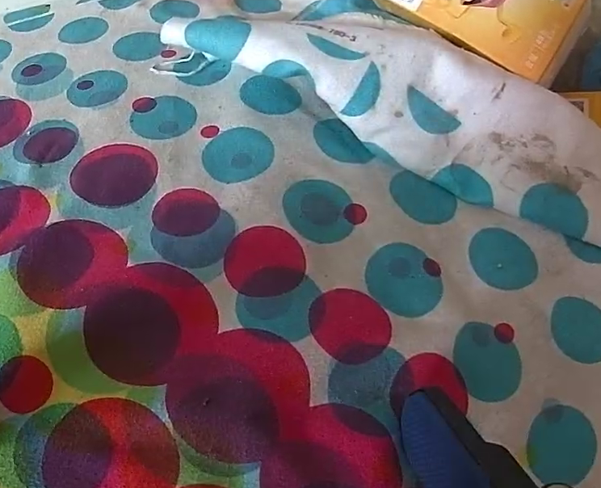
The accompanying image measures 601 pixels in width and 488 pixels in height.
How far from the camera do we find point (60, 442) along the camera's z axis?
0.101 meters

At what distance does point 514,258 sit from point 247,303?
9.1cm

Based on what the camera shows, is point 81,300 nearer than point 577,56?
Yes

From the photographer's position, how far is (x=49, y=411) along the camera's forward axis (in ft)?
0.345

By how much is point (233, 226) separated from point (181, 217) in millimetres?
16

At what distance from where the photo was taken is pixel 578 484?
115 millimetres

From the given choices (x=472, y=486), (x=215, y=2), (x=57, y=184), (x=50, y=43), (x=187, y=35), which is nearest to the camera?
(x=472, y=486)

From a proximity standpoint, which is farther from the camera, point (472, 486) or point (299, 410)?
point (299, 410)

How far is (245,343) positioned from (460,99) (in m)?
0.114

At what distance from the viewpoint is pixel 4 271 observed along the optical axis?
0.125 meters

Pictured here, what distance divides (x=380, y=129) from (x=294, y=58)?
0.038 meters

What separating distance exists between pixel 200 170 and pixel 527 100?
0.121 metres

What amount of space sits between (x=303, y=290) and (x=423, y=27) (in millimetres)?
129

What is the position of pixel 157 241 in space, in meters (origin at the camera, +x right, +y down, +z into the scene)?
(-0.042, -0.001, 0.141)

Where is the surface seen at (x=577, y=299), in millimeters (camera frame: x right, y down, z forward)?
(93, 17, 146)

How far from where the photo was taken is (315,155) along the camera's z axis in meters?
0.173

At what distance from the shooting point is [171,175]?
15.7cm

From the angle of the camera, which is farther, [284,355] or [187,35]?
[187,35]

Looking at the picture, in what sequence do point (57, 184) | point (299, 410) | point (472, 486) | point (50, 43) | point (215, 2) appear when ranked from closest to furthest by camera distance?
point (472, 486) → point (299, 410) → point (57, 184) → point (50, 43) → point (215, 2)

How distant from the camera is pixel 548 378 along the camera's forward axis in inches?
5.26

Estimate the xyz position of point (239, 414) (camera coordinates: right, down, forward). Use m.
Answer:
(-0.014, 0.041, 0.115)

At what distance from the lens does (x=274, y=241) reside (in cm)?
14.8

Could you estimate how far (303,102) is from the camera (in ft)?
0.623
